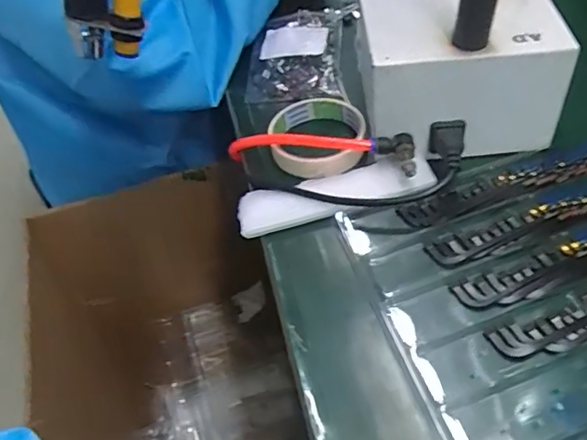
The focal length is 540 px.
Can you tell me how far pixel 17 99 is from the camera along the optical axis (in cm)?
69.2

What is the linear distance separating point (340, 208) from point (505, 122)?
155 mm

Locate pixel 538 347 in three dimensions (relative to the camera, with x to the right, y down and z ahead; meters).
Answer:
(0.160, 0.084, 0.334)

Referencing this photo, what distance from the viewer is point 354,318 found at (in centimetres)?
37.7

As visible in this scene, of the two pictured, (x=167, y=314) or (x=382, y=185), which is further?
(x=167, y=314)

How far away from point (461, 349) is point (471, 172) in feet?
0.532

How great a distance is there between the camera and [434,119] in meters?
0.428

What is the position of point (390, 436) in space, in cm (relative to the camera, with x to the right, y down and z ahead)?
(5.9, 13.1, 31.9)

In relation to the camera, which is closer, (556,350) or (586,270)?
(556,350)

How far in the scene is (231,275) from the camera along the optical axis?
958 millimetres

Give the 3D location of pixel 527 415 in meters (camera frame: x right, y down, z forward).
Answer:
(0.143, 0.120, 0.313)

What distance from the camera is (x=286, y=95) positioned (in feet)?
1.817

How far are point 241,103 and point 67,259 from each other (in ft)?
1.348

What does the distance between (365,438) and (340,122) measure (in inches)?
11.97

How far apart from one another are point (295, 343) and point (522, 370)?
0.151 meters

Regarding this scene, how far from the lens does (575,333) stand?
1.103ft

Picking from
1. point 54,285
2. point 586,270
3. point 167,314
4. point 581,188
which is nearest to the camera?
point 586,270

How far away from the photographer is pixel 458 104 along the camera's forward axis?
1.360 feet

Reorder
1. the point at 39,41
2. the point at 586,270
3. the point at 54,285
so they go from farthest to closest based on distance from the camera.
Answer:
1. the point at 54,285
2. the point at 39,41
3. the point at 586,270

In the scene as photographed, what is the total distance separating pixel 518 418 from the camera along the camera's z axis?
313mm

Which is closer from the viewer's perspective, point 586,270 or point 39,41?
point 586,270

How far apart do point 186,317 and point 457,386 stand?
2.395ft

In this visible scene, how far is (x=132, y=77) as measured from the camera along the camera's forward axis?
54.0cm
